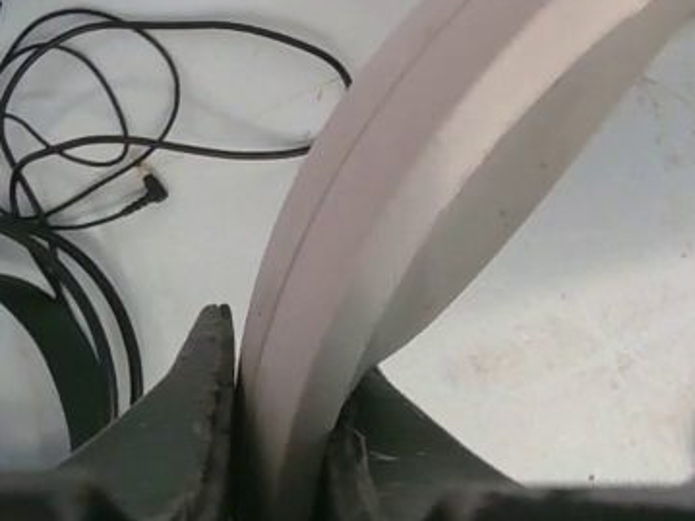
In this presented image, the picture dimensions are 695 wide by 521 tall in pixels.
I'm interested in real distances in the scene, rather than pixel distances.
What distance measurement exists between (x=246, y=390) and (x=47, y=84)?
358 millimetres

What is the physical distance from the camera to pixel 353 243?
0.091m

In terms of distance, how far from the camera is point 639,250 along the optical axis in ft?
1.176

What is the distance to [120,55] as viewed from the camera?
406 mm

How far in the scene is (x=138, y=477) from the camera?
0.076m

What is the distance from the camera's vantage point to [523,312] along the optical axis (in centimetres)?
37.1

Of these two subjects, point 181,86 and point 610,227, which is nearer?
point 610,227

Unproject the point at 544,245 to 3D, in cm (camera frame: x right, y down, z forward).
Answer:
(8.5, -0.7, 36.7)

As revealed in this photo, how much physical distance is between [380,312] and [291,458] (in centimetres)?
2.0

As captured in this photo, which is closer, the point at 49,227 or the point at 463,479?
the point at 463,479

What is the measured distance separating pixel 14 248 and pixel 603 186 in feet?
0.953

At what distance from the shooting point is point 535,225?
14.47 inches

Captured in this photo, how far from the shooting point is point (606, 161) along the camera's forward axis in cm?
35.9

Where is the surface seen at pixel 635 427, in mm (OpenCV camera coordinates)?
(122, 71, 364)

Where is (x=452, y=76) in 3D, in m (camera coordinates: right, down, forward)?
(0.011, -0.020, 0.091)

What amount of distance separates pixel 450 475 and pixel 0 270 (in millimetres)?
396

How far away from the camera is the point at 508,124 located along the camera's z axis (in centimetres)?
8.5

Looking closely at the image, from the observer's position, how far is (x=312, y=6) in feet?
1.256

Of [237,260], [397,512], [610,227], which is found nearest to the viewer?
[397,512]

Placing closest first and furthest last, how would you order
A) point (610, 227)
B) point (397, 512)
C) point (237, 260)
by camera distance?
point (397, 512)
point (610, 227)
point (237, 260)

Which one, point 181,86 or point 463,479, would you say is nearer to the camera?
point 463,479

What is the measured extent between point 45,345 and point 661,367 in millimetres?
269

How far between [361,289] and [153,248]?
1.097 ft
